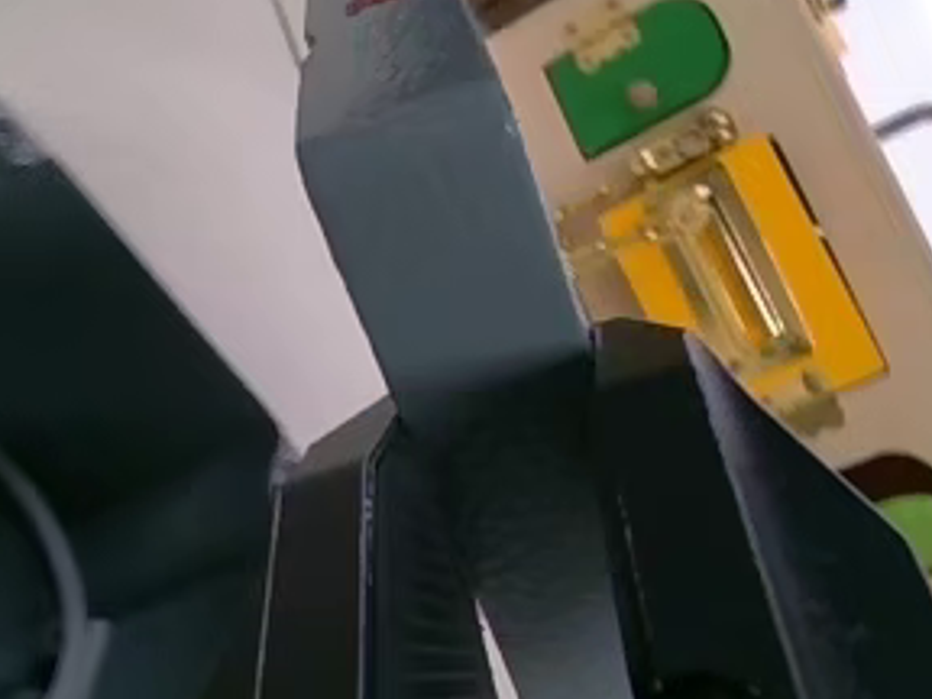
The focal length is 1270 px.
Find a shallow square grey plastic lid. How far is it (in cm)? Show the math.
Pixel: (428, 182)
Opposite edges: (404, 421), (587, 356)
Size in pixels = sqrt((587 - 404)^2 + (421 - 356)^2) = 194 px
True size: about 1.4 cm
Distance from the camera = focal length * true size / size in pixels = 1270 * 1.4 / 194 = 9.2 cm
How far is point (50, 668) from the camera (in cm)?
17.0
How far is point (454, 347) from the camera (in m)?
0.09
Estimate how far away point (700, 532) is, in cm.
6.5
